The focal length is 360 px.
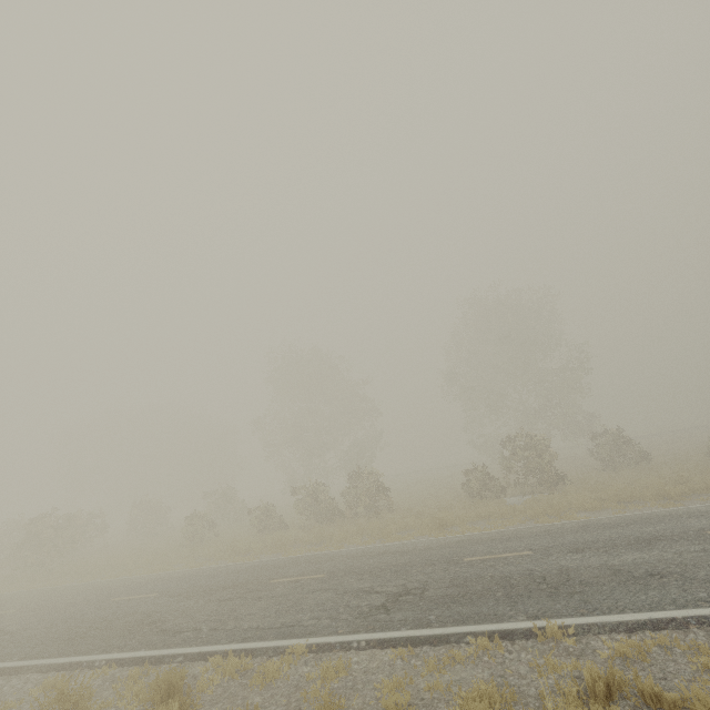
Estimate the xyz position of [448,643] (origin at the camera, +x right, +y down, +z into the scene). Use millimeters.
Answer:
(1630, 5024, 6172)

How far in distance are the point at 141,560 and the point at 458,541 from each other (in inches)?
631

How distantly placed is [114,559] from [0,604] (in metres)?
5.65

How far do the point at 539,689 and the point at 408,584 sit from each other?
4.24 metres

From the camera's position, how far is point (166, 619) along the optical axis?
9242mm

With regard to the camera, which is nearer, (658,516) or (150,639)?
(150,639)

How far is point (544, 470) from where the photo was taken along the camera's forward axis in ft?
63.7

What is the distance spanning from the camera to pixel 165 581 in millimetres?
13258

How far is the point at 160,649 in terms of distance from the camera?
7688mm

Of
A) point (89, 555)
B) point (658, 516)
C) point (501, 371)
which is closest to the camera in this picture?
point (658, 516)

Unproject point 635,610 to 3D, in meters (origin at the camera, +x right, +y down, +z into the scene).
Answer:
(4.72, 4.31, 5.98)

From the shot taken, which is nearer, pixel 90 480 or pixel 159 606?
pixel 159 606

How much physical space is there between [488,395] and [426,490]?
1227 centimetres

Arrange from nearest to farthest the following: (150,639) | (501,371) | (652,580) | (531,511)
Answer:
(652,580), (150,639), (531,511), (501,371)

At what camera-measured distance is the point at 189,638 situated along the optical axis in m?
7.95

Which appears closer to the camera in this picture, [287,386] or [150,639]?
[150,639]

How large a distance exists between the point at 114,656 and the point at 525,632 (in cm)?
854

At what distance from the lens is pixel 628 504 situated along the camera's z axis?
43.9 ft

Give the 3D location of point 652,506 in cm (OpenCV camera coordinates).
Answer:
(1099, 559, 1309)

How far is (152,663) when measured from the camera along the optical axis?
24.0 feet
